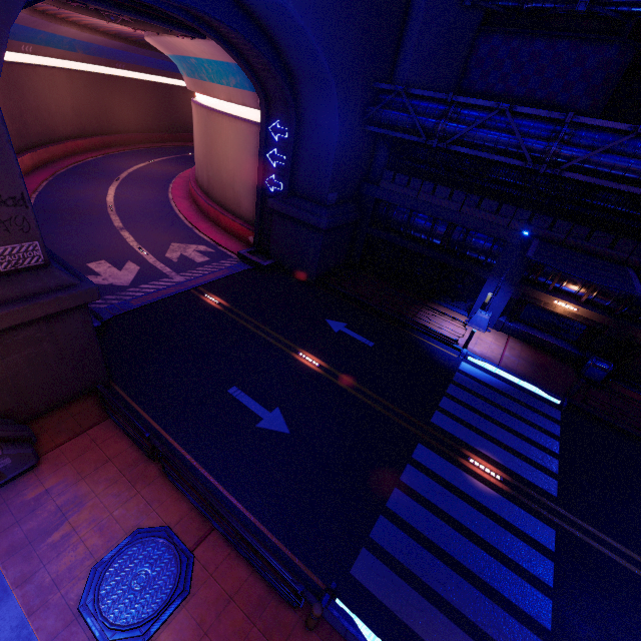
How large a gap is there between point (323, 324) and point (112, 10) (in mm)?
14736

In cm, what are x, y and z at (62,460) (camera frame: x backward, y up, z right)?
(-891, -389, -717)

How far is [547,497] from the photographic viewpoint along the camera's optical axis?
10.8 meters

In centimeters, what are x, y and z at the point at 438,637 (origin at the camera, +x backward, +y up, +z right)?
(-735, -727, 270)

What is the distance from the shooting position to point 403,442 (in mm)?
11609

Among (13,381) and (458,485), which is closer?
(13,381)

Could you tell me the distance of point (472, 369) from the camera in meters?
15.9

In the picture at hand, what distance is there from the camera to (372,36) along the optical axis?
1505 centimetres

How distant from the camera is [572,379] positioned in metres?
16.3

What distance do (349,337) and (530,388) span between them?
8946 millimetres

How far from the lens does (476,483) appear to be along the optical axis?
35.3 ft

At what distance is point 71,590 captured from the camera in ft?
22.3

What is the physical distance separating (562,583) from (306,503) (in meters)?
7.22

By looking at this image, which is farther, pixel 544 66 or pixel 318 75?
pixel 544 66

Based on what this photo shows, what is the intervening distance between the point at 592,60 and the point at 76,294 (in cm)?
2371

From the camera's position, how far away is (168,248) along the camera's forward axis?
2094 cm

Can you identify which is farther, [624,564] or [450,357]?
[450,357]

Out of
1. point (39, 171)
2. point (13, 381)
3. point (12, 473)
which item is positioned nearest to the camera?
point (12, 473)

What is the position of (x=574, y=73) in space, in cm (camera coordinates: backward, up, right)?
(-1568, 1208, 1242)

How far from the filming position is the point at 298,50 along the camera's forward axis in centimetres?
1357

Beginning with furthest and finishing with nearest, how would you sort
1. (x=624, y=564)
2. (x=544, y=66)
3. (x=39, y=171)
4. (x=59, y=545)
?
1. (x=39, y=171)
2. (x=544, y=66)
3. (x=624, y=564)
4. (x=59, y=545)

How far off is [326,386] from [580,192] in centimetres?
1466

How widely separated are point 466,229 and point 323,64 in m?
10.9
